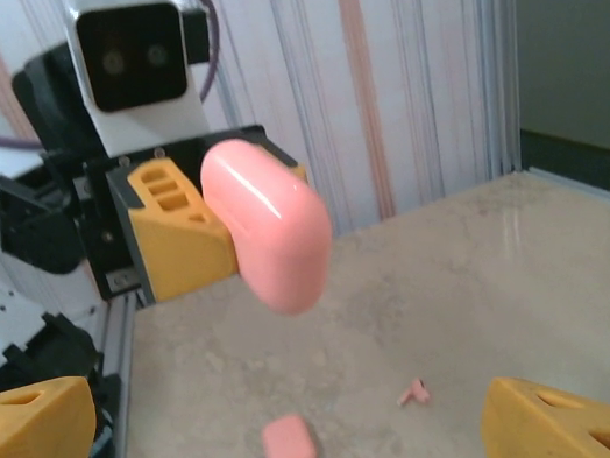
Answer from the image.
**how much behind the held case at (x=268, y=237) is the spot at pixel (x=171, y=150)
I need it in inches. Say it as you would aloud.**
Three inches

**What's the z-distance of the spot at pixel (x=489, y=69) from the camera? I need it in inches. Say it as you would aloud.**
Thirty-two inches

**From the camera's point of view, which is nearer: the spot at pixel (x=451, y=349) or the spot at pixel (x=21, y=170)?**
The spot at pixel (x=21, y=170)

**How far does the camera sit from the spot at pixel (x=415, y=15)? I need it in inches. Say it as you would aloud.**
Thirty inches

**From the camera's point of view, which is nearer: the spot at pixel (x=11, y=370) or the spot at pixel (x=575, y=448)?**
The spot at pixel (x=575, y=448)

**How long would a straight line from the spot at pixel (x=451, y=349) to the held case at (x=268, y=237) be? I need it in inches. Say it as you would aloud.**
Seventeen inches

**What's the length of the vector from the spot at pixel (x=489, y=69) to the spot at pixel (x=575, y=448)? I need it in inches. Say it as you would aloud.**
Thirty-four inches

